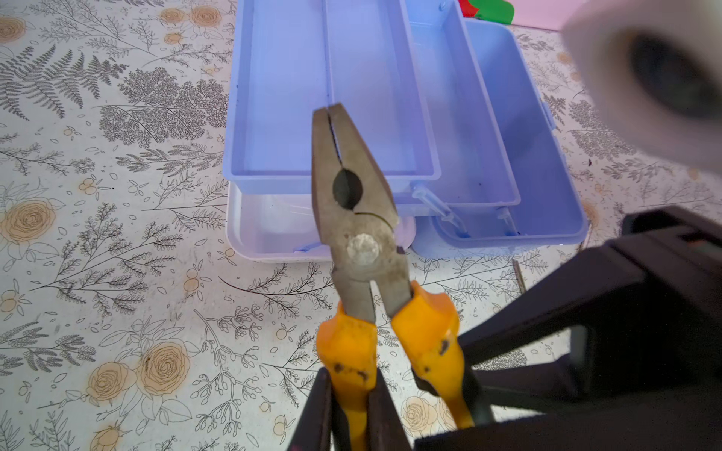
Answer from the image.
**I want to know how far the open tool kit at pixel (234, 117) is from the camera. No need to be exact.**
147 mm.

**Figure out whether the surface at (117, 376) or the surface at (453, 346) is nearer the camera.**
The surface at (453, 346).

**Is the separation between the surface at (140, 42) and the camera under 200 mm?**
No.

